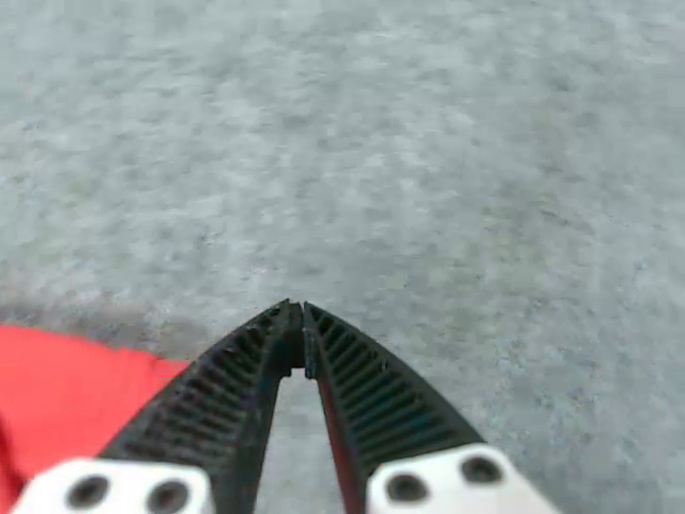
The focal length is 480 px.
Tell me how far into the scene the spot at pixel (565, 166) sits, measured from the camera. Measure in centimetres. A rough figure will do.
19 cm.
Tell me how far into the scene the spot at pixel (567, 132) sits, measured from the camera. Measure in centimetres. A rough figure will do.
19 cm.
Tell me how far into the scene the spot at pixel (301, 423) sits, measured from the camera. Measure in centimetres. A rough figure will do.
16 cm.
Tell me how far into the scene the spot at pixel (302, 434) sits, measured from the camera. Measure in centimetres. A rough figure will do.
16 cm.
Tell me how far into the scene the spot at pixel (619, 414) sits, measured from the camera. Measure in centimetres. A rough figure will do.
18 cm.
